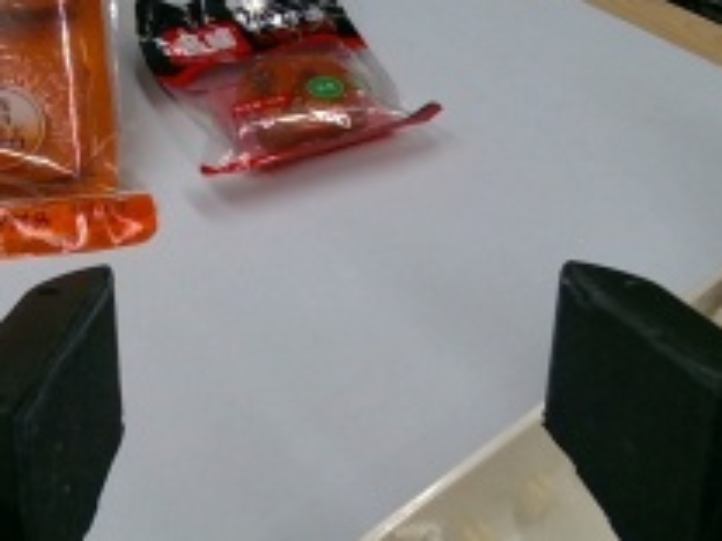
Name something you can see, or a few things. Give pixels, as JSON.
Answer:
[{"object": "tray wall", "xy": [442, 539]}]

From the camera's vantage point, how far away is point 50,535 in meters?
0.071

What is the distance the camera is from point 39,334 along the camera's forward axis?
78mm

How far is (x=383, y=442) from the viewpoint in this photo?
256 millimetres

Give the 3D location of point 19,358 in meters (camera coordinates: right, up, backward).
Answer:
(-0.035, -0.009, -0.073)

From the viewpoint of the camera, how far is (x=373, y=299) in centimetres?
29.8

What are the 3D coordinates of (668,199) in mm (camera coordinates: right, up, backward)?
(133, 31, -347)

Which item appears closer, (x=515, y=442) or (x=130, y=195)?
(x=515, y=442)

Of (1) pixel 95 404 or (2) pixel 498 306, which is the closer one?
(1) pixel 95 404

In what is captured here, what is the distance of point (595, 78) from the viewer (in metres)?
0.408

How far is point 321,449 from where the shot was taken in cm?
25.2

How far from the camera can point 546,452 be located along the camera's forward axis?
0.721 feet

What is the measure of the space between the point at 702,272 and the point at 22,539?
30.2 centimetres

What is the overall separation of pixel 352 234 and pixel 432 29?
17.3 cm

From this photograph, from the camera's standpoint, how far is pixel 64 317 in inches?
3.26

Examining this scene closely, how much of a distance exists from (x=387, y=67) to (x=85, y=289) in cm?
34.1

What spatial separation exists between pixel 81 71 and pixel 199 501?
19.7cm

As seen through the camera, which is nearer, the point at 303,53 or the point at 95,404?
the point at 95,404
